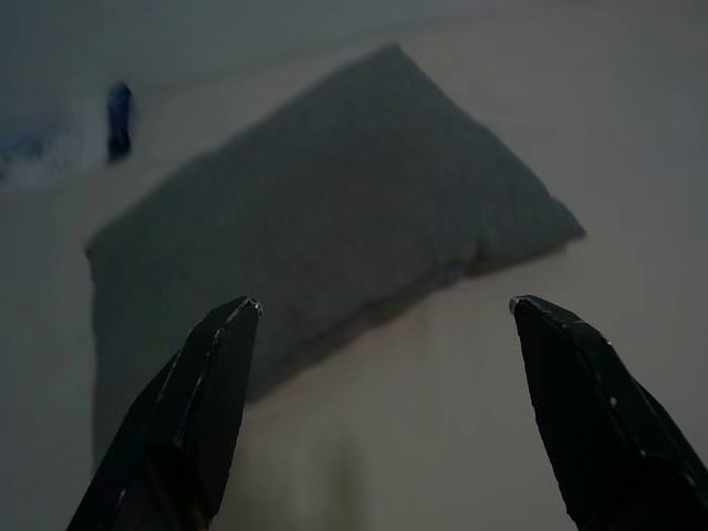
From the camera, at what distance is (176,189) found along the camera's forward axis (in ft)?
1.330

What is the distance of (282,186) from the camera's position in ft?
1.197

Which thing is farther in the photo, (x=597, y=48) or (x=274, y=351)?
(x=597, y=48)

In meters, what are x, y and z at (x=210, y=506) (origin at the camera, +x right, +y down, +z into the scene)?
(-0.024, 0.040, 0.074)

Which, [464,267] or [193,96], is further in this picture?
[193,96]

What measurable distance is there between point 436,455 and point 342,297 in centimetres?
12.6

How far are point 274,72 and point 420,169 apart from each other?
0.633 m

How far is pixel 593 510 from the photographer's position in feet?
0.245

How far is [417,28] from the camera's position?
85.8 centimetres

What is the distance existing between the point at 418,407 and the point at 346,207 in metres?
0.159

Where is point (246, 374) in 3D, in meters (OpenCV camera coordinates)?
(-0.025, 0.025, 0.100)

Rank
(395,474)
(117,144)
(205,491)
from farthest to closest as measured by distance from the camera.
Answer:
1. (117,144)
2. (395,474)
3. (205,491)

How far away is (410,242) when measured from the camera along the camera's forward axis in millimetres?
340

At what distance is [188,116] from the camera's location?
32.51 inches

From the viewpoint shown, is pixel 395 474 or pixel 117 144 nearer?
pixel 395 474

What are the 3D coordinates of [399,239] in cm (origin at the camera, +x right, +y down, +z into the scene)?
(3.2, -1.9, 34.0)

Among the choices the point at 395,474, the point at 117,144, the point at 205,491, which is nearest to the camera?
the point at 205,491

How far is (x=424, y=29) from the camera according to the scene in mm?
856

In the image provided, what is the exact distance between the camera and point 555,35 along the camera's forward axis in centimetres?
81.4

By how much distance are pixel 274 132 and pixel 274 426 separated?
9.98 inches

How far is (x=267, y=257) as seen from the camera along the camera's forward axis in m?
0.336

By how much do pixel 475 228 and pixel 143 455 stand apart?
0.319 m

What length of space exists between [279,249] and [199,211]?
8.7 centimetres
